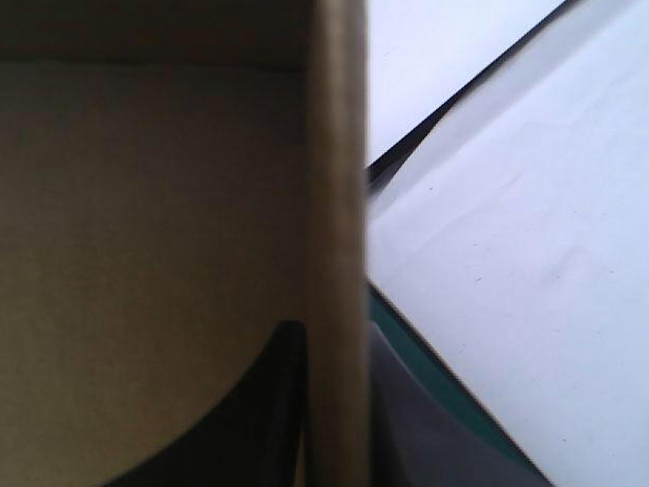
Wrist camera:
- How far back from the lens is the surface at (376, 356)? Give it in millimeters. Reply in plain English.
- From the viewpoint of this photo, the surface at (376, 356) is 101 mm away.
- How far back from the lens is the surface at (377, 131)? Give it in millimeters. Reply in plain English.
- From the viewpoint of this photo, the surface at (377, 131) is 219 mm away.
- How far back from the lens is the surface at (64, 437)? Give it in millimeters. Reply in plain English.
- From the viewpoint of this photo, the surface at (64, 437) is 174 mm away.
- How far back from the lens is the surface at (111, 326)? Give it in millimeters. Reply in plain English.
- From the viewpoint of this photo, the surface at (111, 326) is 174 mm away.
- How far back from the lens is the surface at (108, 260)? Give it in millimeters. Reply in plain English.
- From the viewpoint of this photo, the surface at (108, 260) is 173 mm away.
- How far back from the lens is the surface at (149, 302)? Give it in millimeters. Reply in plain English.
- From the viewpoint of this photo, the surface at (149, 302) is 174 mm away.
